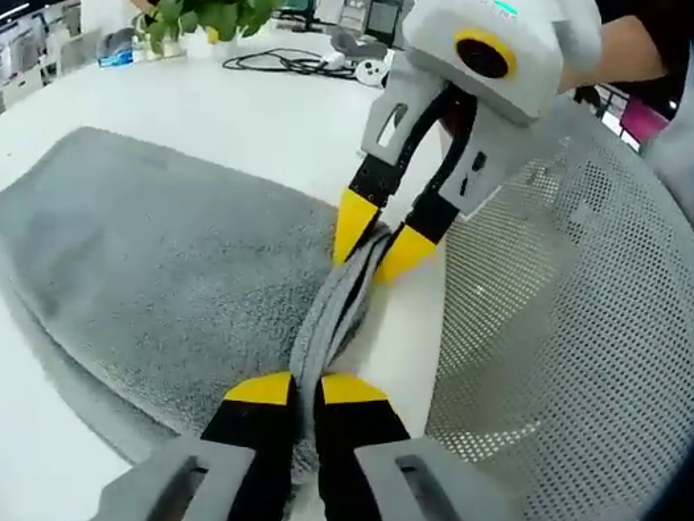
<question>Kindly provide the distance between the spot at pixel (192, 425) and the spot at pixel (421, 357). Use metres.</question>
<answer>0.121 metres</answer>
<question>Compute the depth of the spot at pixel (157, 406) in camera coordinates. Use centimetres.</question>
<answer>8.4 centimetres</answer>
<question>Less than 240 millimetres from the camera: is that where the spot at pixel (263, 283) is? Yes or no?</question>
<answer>Yes</answer>
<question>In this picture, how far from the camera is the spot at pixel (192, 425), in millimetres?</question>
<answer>85 millimetres</answer>
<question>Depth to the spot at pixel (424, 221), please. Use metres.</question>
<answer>0.148 metres</answer>
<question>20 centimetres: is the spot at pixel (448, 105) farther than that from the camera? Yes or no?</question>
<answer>No</answer>
